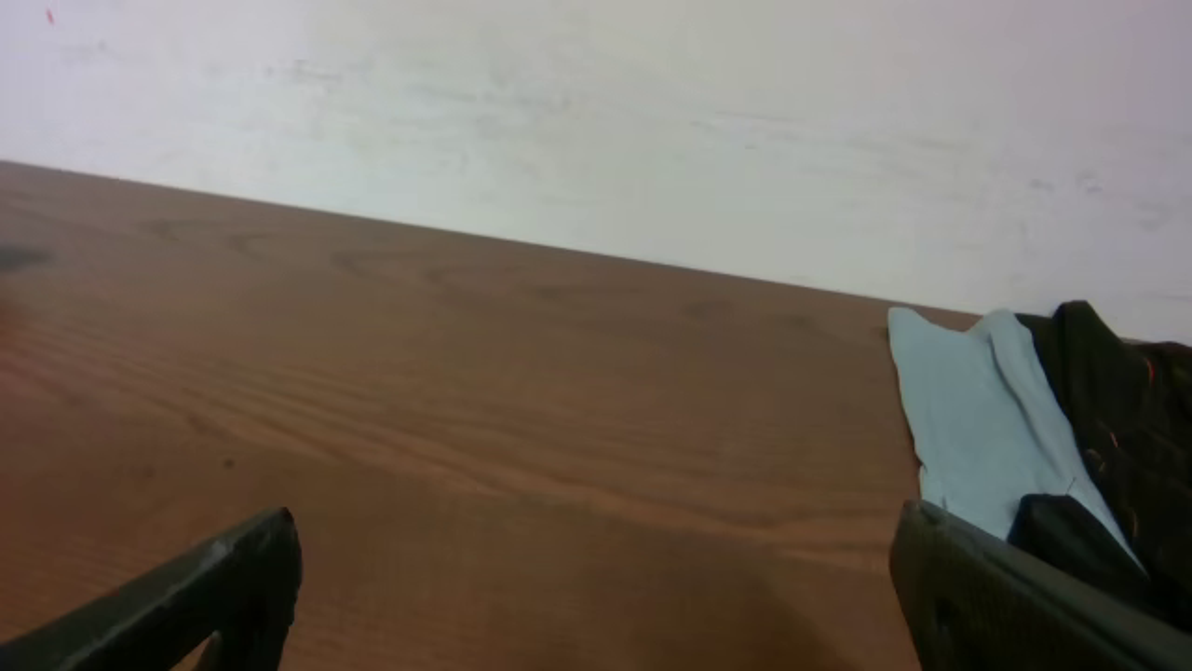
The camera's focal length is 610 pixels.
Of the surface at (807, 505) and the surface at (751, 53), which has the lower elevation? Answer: The surface at (807, 505) is lower.
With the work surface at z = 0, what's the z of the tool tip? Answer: I'd estimate 17.0 cm.
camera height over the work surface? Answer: The camera is at 24.8 cm.
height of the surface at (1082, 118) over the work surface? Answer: Its height is 18.4 cm.
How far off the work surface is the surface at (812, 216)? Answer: It's 7.1 cm up.
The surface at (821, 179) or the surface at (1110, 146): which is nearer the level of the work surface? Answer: It's the surface at (821, 179).
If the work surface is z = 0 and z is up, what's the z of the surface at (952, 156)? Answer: It's 14.2 cm up.
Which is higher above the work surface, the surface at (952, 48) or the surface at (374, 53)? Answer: It's the surface at (952, 48).
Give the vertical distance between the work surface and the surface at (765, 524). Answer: It's 0.0 cm up.
